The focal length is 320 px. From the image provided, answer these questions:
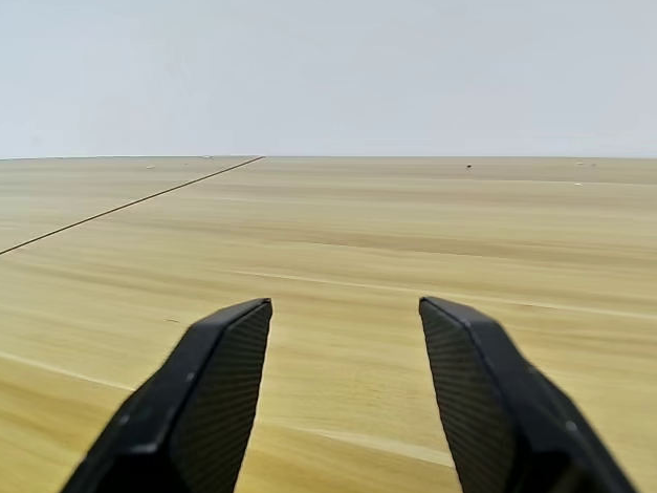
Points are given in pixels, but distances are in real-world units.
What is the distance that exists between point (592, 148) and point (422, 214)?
0.375 meters

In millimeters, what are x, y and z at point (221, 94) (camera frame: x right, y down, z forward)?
(-203, -287, 635)

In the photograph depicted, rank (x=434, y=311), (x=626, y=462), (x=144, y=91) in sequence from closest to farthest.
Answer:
(x=434, y=311), (x=626, y=462), (x=144, y=91)

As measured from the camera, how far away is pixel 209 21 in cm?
57.7

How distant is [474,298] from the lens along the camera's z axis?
0.717 ft

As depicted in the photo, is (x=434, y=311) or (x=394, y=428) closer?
(x=434, y=311)

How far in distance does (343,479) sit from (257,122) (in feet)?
2.109

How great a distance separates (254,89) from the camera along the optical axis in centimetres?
61.4

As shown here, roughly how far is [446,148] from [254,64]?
37.3 centimetres

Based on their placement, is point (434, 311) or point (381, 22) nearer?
point (434, 311)

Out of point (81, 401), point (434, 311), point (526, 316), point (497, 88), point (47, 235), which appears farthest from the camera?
point (497, 88)

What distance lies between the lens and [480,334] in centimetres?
6.7

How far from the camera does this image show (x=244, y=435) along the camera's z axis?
76mm

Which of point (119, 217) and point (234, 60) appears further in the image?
point (234, 60)

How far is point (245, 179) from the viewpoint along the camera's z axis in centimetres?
54.5

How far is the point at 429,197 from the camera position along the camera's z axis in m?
0.420

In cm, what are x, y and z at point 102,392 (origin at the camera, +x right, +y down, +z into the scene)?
(-11.3, 7.3, 15.7)

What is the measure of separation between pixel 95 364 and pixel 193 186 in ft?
1.301

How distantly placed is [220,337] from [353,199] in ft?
1.209

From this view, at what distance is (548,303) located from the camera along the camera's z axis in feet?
0.685

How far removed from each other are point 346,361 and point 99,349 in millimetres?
145

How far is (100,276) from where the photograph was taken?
27.0 centimetres

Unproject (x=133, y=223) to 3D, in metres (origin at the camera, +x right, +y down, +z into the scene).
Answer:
(-0.230, -0.026, 0.385)
